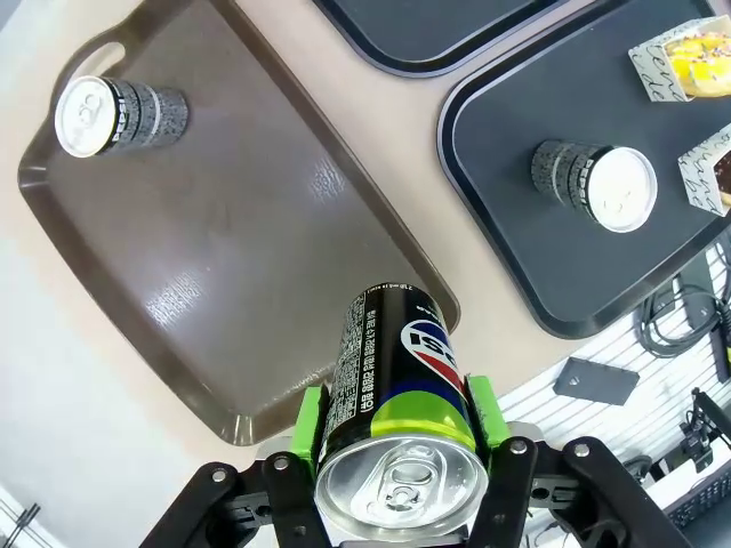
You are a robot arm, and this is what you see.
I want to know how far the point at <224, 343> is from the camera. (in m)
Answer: 0.391
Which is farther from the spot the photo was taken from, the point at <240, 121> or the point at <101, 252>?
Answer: point at <101, 252>
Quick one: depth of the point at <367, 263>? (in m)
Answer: 0.354
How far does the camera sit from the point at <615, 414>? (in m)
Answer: 0.604
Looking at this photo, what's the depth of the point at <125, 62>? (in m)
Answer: 0.290
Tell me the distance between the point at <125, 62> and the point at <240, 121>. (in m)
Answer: 0.132
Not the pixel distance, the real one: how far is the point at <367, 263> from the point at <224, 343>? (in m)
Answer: 0.164
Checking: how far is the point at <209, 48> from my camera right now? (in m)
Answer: 0.288
